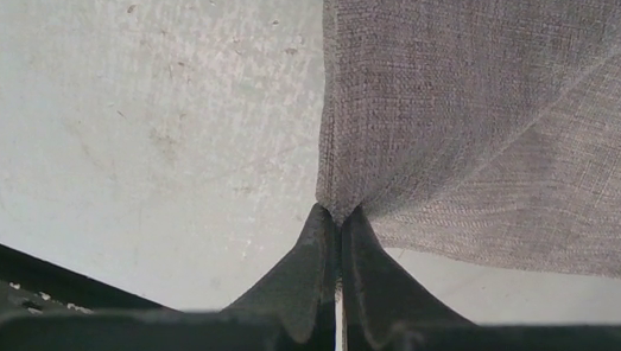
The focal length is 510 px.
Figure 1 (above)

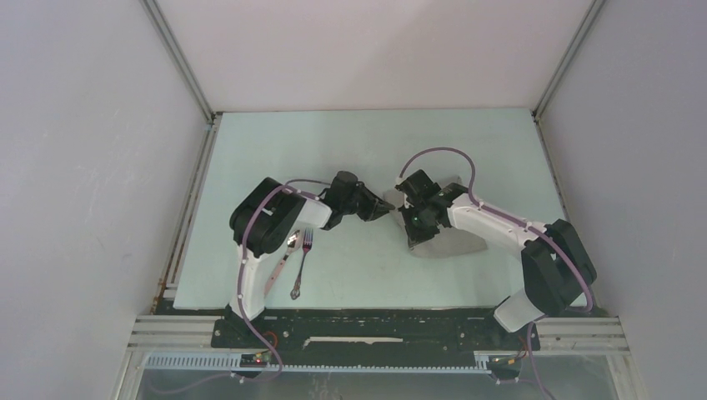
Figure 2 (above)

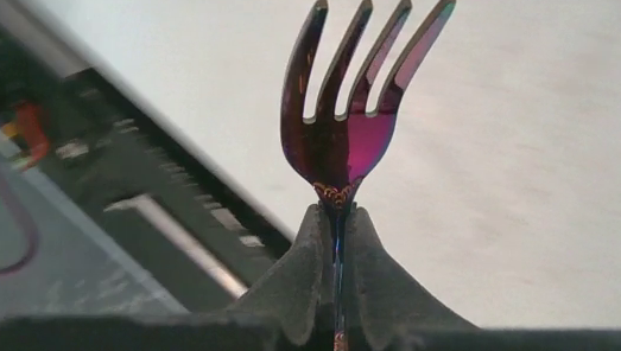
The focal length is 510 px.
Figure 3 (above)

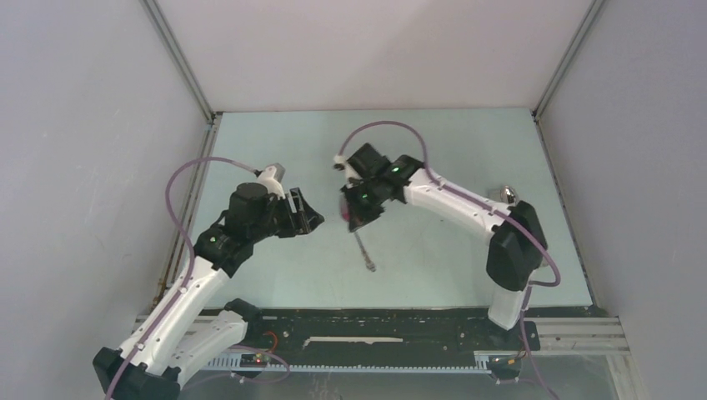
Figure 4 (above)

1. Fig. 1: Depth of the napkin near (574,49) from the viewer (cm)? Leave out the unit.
15.7
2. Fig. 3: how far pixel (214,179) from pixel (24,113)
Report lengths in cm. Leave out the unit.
17.2
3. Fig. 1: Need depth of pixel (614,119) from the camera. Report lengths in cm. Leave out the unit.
16.7
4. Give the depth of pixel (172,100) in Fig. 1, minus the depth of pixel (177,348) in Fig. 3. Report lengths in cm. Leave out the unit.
17.3
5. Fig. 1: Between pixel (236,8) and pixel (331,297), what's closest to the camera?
pixel (331,297)
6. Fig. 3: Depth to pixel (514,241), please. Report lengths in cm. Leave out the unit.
28.2
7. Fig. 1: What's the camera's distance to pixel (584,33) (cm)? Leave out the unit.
15.3
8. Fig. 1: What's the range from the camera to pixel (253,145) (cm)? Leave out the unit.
21.0
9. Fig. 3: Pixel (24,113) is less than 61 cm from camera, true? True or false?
True.
